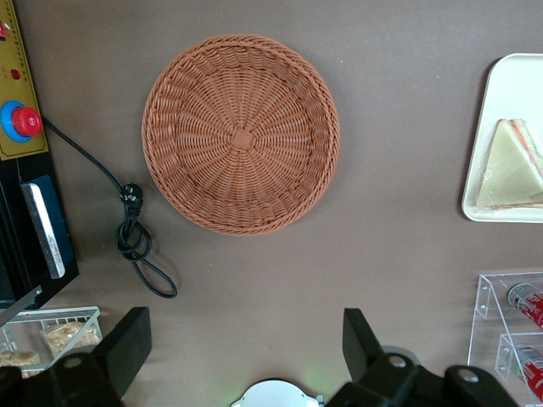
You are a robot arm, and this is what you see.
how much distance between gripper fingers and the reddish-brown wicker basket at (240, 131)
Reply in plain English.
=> The gap is 39.8 cm.
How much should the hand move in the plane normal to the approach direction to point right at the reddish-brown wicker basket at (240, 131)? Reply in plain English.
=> Go 3.8 cm left and 11.3 cm up.
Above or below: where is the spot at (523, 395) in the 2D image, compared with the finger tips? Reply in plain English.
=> In the 2D image, the spot at (523, 395) is below the finger tips.
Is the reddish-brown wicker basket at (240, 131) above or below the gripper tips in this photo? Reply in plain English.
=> The reddish-brown wicker basket at (240, 131) appears above the gripper tips in the photo.
